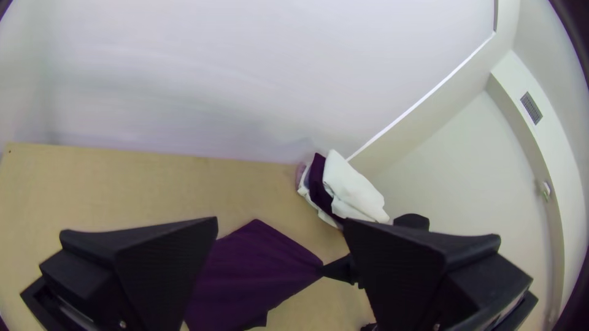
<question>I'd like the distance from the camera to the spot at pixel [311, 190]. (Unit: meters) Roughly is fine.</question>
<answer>Approximately 0.68m.</answer>
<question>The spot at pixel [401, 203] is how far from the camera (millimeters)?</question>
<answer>Approximately 1706mm.</answer>
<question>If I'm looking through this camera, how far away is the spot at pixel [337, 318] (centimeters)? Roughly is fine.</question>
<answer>Approximately 50cm.</answer>
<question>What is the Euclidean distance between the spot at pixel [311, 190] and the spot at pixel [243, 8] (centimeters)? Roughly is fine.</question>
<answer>Approximately 55cm.</answer>
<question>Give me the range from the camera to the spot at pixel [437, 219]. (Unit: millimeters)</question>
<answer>Approximately 1451mm.</answer>
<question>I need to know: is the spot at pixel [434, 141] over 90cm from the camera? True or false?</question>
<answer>True.</answer>
